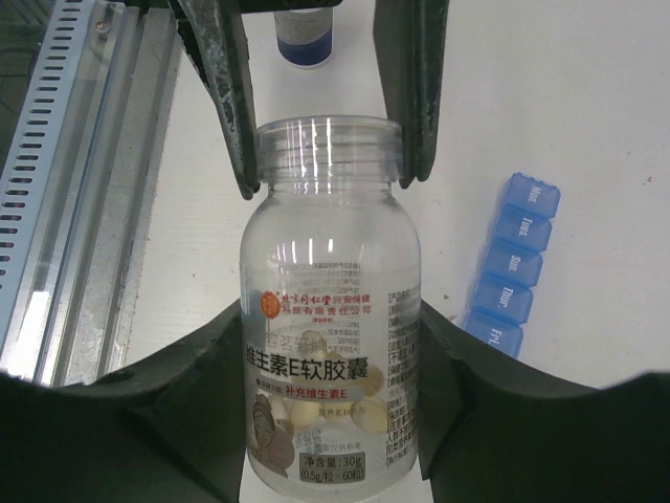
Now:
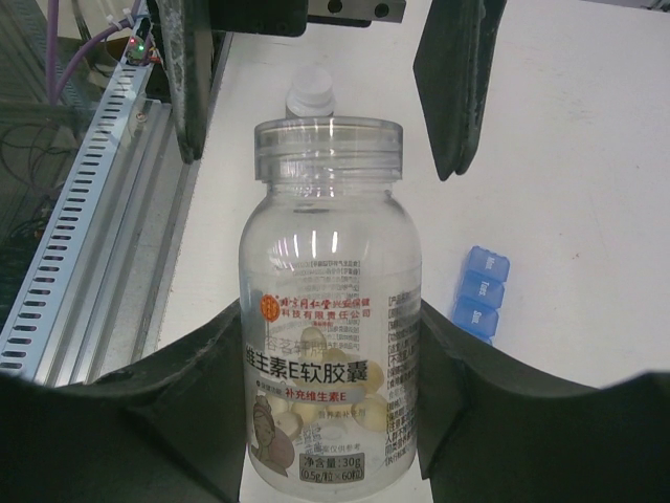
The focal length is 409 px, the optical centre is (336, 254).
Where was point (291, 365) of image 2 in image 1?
moved
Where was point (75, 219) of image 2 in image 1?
[35, 158]
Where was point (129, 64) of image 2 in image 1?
out of view
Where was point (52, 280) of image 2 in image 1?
[15, 230]
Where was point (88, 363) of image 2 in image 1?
[61, 324]
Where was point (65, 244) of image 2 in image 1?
[26, 188]
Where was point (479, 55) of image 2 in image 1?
moved
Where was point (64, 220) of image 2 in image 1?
[23, 159]
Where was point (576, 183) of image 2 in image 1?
[655, 84]
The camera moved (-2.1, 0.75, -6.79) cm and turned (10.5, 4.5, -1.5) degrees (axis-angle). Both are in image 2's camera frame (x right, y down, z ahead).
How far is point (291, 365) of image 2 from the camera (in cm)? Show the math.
Match in image 1: it moved, so can't triangulate
Estimated depth ≈ 9.6 cm
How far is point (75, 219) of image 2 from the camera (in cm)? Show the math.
Match in image 1: (35, 158)
Lens distortion: small
Without the rotation = (35, 158) rotated by (-10.5, -4.5, 1.5) degrees = (-6, 223)
Parallax in x = -6 − 75 = -81 px
Pixels from centre = -6 − 336 = -342 px
Depth = (focal length × move right − pixels from centre × move ahead) ÷ parallax = (409 × (-2.1) − (-342) × (-6.79)) ÷ (-81) = (-858.9 − 2322.18) ÷ (-81) = -3181.08 ÷ (-81) = 39.3 cm
